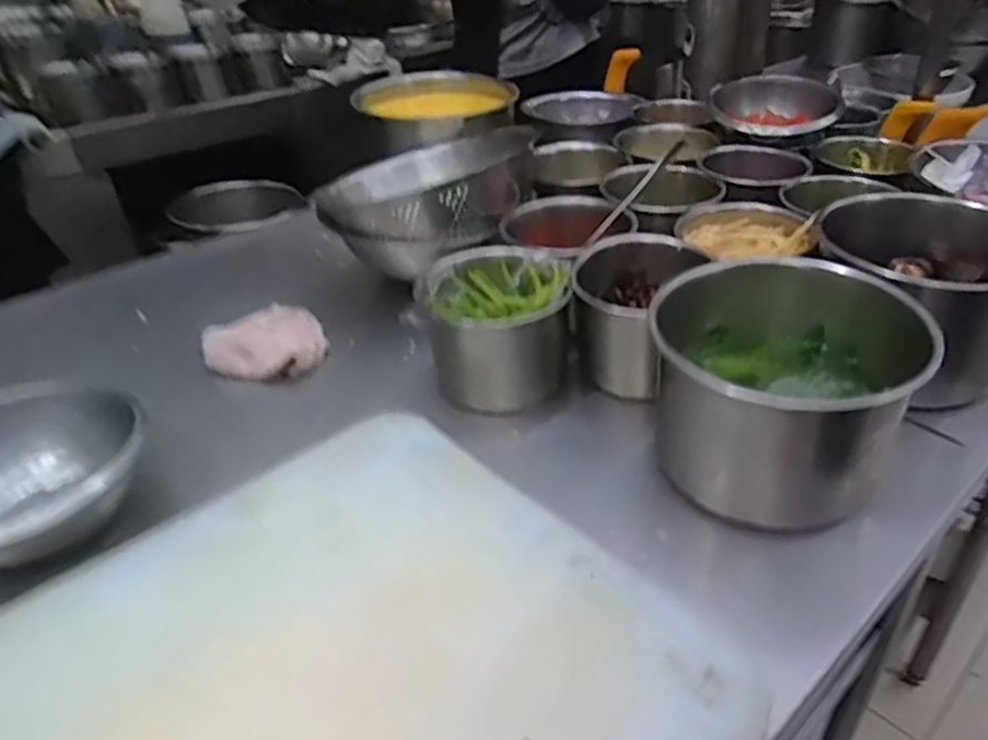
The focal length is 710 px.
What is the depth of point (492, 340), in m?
0.53
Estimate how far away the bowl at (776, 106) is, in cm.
81.1
